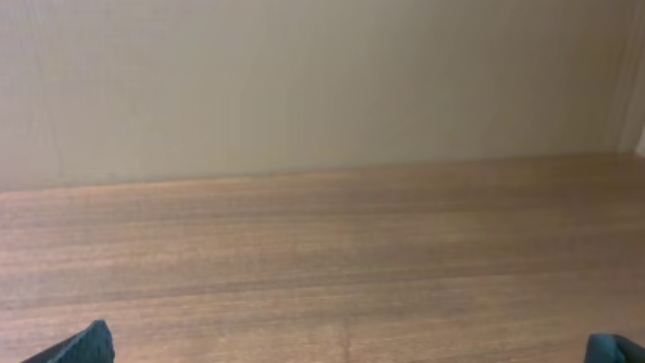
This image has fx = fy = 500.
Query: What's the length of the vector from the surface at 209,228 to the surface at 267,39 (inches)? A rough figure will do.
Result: 9 inches
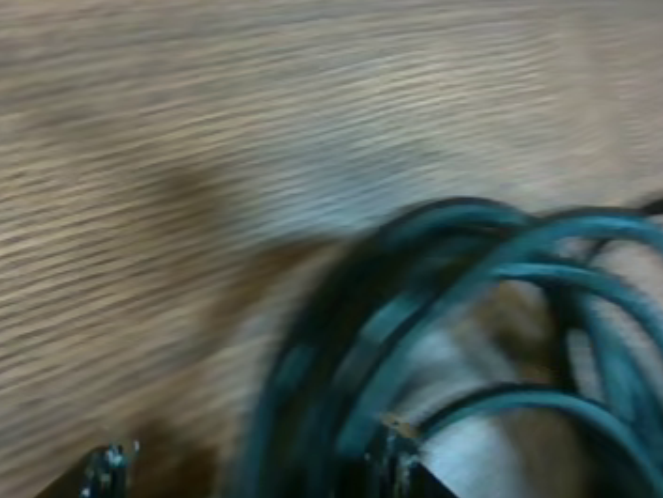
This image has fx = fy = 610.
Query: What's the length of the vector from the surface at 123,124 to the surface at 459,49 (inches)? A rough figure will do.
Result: 4 inches
